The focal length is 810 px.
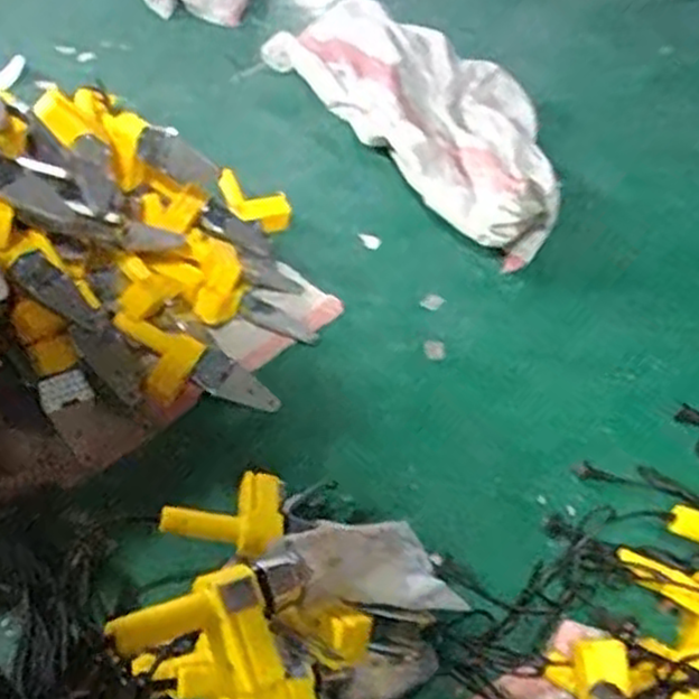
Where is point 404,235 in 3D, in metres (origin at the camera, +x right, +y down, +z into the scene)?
(0.100, -0.208, 1.536)

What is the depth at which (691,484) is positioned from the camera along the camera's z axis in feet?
3.90

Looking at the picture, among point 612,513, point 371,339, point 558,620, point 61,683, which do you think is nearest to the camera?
point 61,683

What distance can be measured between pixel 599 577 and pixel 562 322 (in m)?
0.56

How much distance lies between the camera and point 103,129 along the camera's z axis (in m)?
1.23

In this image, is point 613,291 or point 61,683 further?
point 613,291

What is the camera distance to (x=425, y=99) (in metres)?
1.69

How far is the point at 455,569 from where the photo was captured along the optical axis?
3.436 ft

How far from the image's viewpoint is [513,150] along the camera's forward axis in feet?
4.78

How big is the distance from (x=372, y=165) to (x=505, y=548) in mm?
855

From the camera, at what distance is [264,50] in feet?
6.34

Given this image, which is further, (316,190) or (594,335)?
(316,190)

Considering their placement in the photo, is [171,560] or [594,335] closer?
[171,560]

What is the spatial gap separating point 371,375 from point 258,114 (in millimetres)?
796

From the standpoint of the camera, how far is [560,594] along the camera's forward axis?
1014 mm

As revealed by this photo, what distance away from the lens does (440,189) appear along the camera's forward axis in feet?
5.00

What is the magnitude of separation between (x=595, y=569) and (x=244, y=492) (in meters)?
0.45

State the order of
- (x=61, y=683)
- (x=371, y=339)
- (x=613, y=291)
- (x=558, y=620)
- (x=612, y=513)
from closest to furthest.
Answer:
1. (x=61, y=683)
2. (x=558, y=620)
3. (x=612, y=513)
4. (x=371, y=339)
5. (x=613, y=291)

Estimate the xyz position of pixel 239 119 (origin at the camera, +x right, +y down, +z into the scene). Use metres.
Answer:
(-0.252, -0.517, 1.862)

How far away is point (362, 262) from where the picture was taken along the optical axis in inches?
58.37

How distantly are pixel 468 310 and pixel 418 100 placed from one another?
1.627 feet

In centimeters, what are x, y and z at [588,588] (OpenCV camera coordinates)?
(29.3, 29.6, 101.3)

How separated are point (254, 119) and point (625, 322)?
91.0 cm
